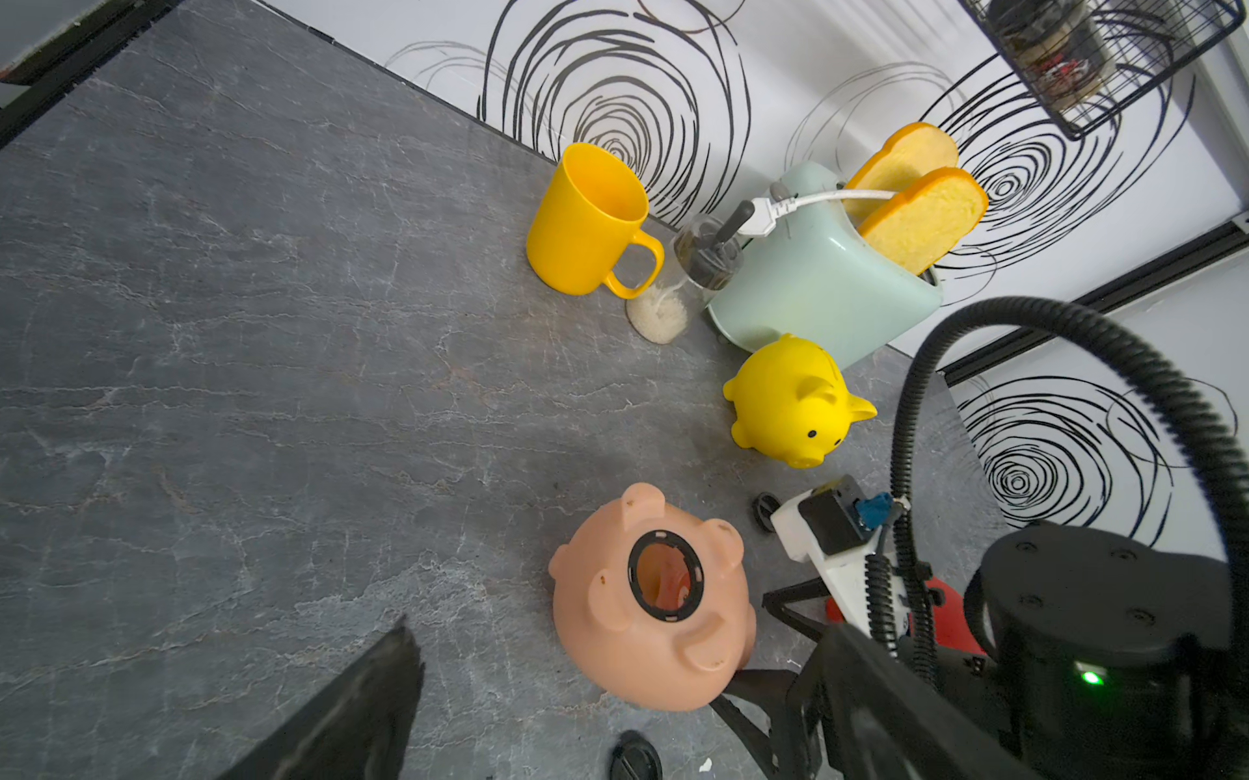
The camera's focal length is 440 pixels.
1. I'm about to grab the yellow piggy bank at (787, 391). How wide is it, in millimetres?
113 mm
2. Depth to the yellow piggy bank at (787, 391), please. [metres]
0.396 m
